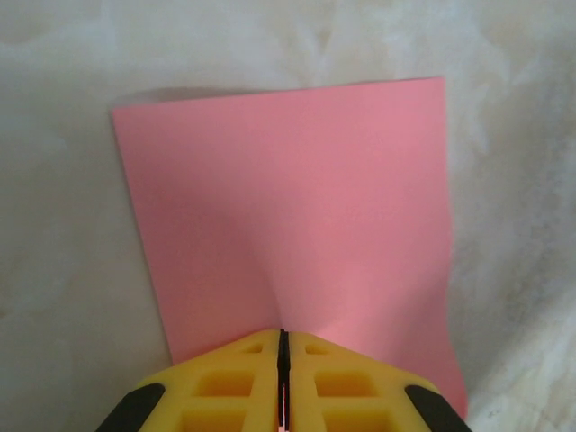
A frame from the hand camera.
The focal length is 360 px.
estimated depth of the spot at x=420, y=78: 10.6 centimeters
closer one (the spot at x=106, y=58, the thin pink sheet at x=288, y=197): The spot at x=106, y=58
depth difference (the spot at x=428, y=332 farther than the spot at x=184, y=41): 6.6 centimeters
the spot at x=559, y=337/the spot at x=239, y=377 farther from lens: The spot at x=559, y=337
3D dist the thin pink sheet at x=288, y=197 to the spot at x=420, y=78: 5.7 centimeters
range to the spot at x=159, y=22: 6.6 centimeters
